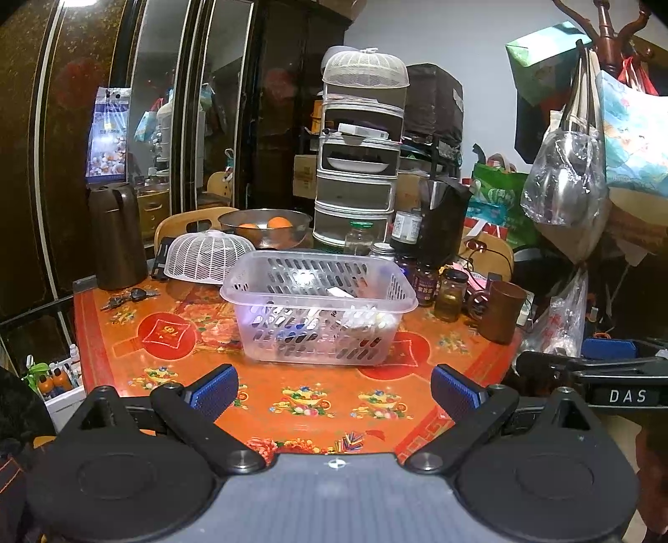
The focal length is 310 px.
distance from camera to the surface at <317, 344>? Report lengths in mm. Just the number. 467
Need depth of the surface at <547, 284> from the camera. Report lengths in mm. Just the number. 916
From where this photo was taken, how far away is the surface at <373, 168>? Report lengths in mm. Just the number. 792
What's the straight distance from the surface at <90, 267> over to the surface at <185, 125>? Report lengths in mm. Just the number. 695
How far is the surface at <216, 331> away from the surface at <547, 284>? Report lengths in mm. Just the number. 1053
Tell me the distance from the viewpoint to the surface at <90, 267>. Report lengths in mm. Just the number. 920
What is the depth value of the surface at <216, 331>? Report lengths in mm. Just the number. 547
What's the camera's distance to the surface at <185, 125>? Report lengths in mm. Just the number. 1051
